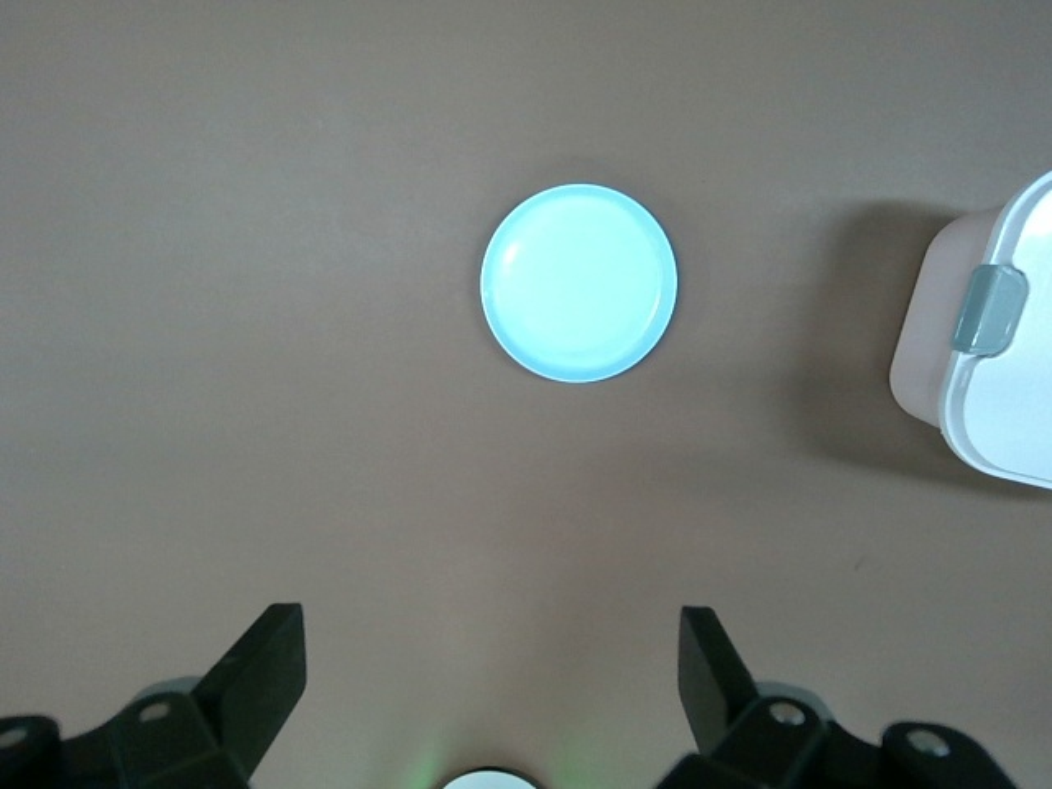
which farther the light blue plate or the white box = light blue plate
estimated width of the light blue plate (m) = 0.187
